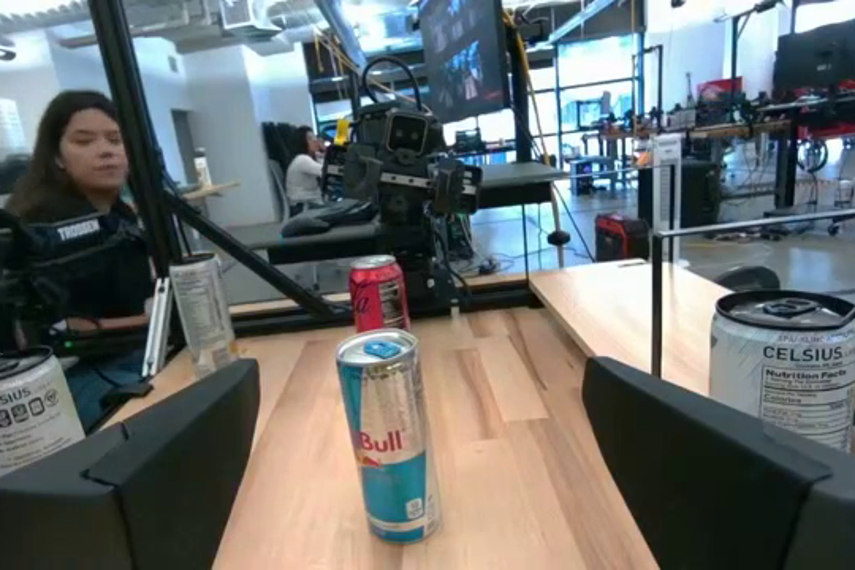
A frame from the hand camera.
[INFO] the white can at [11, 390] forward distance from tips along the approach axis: 17 centimeters
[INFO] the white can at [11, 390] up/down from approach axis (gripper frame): 11 centimeters down
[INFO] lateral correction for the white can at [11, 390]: left
